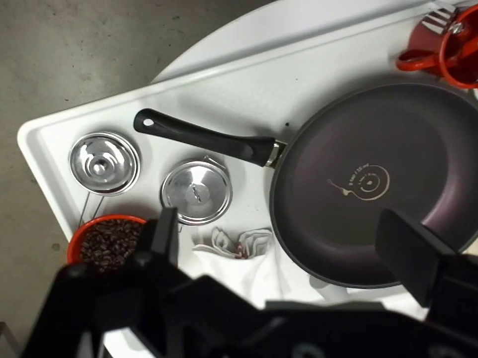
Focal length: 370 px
The direction the shiny metal dish at (103,155) must move sideways to be horizontally centred in the image is right.
In order to be centred horizontally, the red bowl at (81,231) would have to be shifted to the right.
To reach the rectangular white tray at (265,91), the shiny metal dish at (103,155) would have to move horizontally in the image, toward the right.
In this shot, the vertical image direction of the shiny metal dish at (103,155) with respect to the red bowl at (81,231) is up.
The shiny metal dish at (103,155) is the target; the vertical direction the rectangular white tray at (265,91) needs to travel in the image is down.
